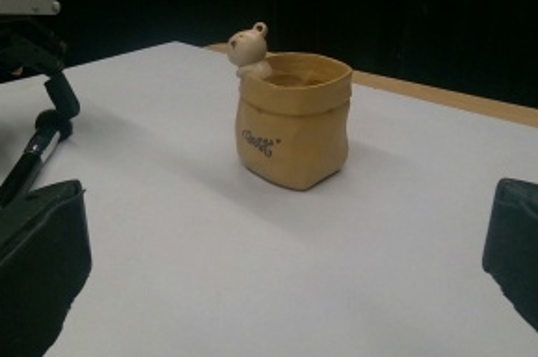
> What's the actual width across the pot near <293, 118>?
approximately 0.075 m
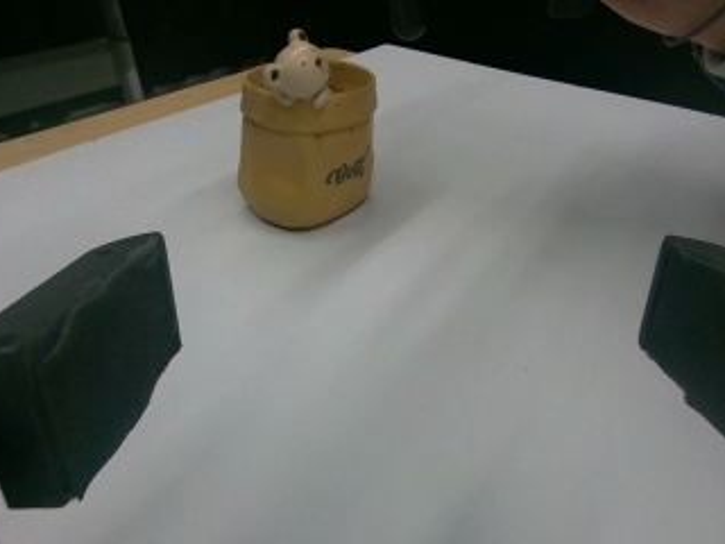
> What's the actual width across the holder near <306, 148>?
approximately 0.072 m
